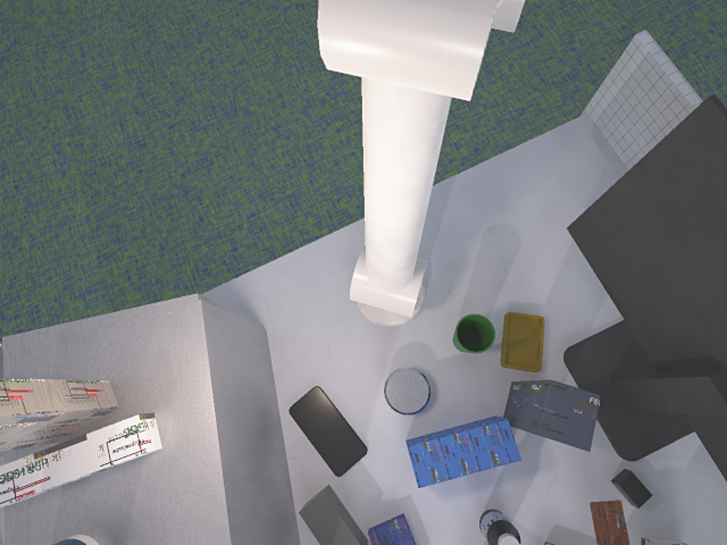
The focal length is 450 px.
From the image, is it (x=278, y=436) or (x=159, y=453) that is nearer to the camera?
(x=159, y=453)

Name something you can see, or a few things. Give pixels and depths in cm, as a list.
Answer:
- phone (328, 430): 84.1 cm
- monitor (662, 294): 62.4 cm
- can (407, 391): 82.4 cm
- box (462, 451): 73.7 cm

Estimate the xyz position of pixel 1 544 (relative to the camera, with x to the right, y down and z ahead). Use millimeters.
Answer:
(-668, 502, 837)

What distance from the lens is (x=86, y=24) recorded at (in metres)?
1.901

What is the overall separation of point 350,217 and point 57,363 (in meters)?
1.126

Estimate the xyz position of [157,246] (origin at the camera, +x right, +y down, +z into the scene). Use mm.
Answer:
(-742, -92, 1631)

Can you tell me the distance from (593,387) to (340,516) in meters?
0.504

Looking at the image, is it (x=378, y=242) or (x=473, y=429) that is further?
(x=473, y=429)

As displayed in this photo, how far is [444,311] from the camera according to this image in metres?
0.890

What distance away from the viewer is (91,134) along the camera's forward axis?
1766 mm

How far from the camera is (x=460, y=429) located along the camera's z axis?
2.532 ft

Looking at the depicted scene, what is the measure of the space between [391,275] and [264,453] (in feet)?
1.137

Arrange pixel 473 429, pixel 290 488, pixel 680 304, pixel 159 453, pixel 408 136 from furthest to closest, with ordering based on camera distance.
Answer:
pixel 290 488, pixel 473 429, pixel 680 304, pixel 159 453, pixel 408 136

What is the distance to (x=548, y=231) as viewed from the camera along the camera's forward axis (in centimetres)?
91.6

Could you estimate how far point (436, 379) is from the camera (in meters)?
0.859

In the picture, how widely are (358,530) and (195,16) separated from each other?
1.982 m

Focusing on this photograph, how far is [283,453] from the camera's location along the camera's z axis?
2.708ft

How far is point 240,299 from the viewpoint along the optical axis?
92.3cm
